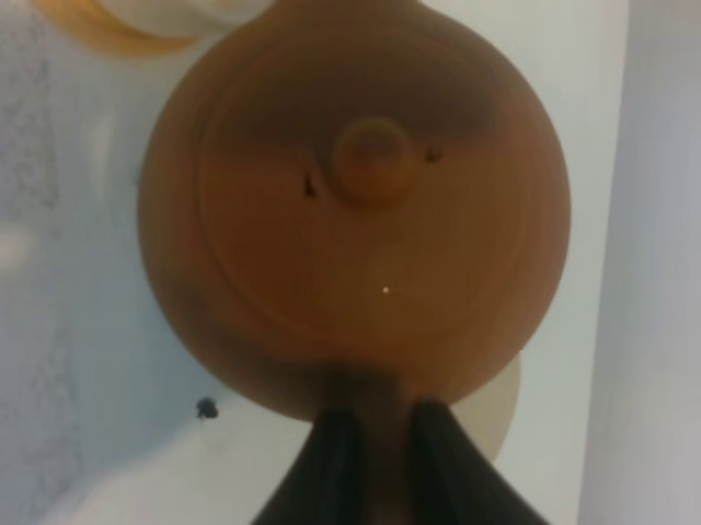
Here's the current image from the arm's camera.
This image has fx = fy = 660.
**Give me the depth of the orange coaster at (121, 28).**
167 millimetres

**Give me the depth of the point at (115, 387).**
187 millimetres

**Give me the depth of the point at (19, 371).**
166 millimetres

**Give me the depth of the point at (579, 226).**
423 millimetres

**Give me the depth of the point at (379, 475).**
103 millimetres

**Give me the depth of the point at (689, 94).**
416 millimetres

**Tell me how far into the scene the point at (362, 422) sits, measured from the camera.**
107 millimetres

**If I'm looking through this camera, how far away is the point at (613, 126)?**
439 millimetres

